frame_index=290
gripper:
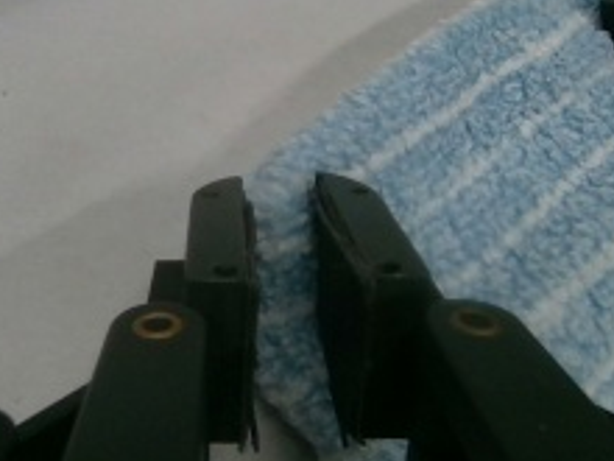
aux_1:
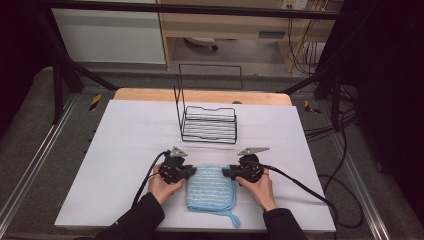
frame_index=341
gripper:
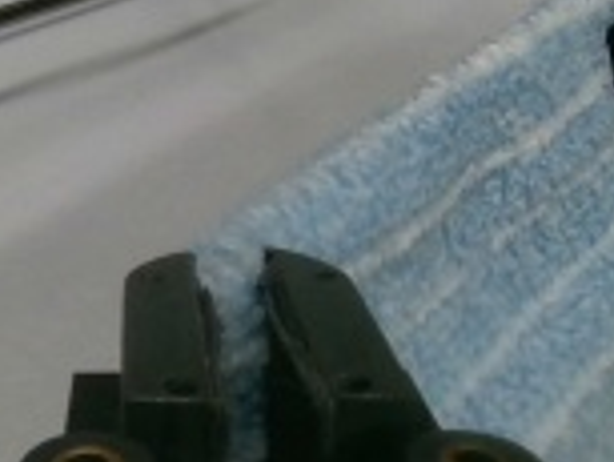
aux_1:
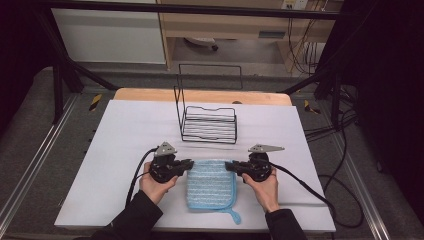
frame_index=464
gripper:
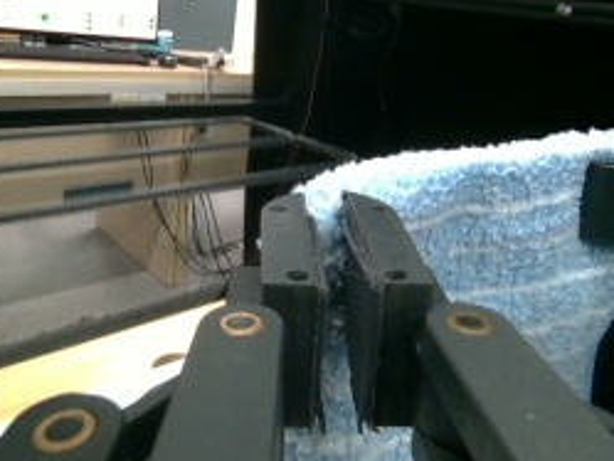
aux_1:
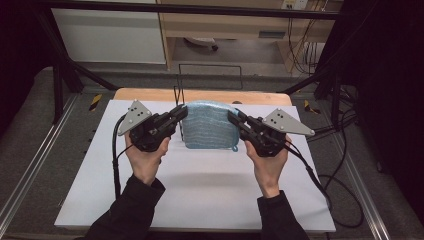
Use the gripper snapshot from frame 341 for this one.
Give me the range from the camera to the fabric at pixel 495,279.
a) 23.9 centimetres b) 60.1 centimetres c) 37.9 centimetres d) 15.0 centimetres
d)
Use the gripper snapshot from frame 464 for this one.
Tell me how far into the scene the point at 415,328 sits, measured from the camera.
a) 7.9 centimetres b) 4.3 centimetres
a)
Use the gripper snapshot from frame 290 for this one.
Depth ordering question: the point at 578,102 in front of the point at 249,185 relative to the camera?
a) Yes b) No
b)
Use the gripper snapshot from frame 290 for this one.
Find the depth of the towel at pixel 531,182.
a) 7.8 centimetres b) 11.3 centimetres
b)
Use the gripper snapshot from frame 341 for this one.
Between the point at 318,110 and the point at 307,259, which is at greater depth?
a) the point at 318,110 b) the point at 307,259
a)
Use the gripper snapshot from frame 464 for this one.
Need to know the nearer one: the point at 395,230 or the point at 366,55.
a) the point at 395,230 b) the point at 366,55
a)
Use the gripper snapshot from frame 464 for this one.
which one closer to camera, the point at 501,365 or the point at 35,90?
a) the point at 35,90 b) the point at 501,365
b)
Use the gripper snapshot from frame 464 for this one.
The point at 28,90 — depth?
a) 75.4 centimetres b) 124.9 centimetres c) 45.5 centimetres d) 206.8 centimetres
b)
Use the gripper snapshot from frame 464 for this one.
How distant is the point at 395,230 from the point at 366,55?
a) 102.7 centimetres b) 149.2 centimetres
b)
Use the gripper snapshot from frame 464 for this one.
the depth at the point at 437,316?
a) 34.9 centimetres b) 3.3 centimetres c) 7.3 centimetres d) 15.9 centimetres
c)
